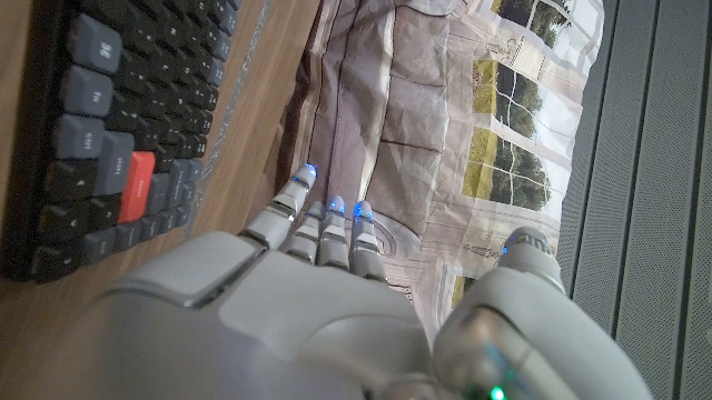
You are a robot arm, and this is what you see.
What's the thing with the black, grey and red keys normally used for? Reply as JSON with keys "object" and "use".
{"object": "keyboard", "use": "typing and entering commands on a computer"}
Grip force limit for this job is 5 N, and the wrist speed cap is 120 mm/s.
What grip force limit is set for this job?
The grip force limit is set to 5 N.
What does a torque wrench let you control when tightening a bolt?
how much torque is applied
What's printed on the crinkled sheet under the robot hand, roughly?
a room scene with windows
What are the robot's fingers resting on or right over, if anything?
a crinkled printed sheet
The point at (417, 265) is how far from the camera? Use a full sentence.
The depth of the point at (417, 265) is 0.606 m.
